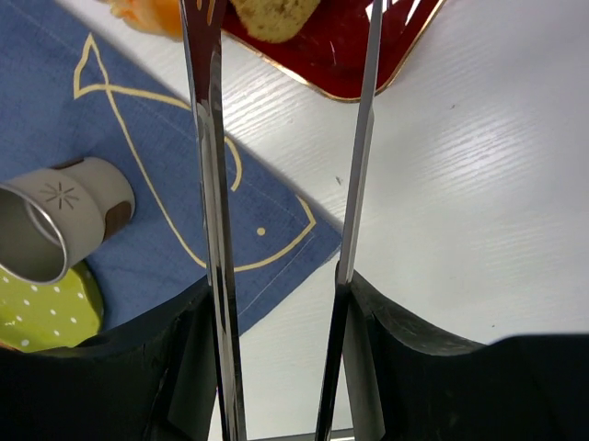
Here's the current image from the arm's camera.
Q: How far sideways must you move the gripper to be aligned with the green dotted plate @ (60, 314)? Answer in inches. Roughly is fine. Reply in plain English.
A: The lateral offset of the green dotted plate @ (60, 314) from the gripper fingertips is 10 in left.
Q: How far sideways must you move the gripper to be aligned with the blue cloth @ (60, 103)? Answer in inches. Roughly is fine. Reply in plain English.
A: The lateral offset of the blue cloth @ (60, 103) from the gripper fingertips is 7 in left.
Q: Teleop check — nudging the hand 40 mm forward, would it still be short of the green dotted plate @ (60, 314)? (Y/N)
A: Y.
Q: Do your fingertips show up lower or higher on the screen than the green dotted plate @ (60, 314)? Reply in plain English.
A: In the picture, the fingertips appear higher than the green dotted plate @ (60, 314).
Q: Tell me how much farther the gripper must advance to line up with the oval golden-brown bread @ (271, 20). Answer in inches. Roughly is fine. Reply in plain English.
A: The forward distance from the fingertips along the approach axis to the oval golden-brown bread @ (271, 20) is 4 in.
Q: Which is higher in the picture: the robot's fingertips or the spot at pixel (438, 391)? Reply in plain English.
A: In the picture, the robot's fingertips appear higher than the spot at pixel (438, 391).
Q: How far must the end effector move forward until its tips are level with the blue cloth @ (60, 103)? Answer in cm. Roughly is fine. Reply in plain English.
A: The along-axis distance from the fingertips to the blue cloth @ (60, 103) works out to 17 cm.
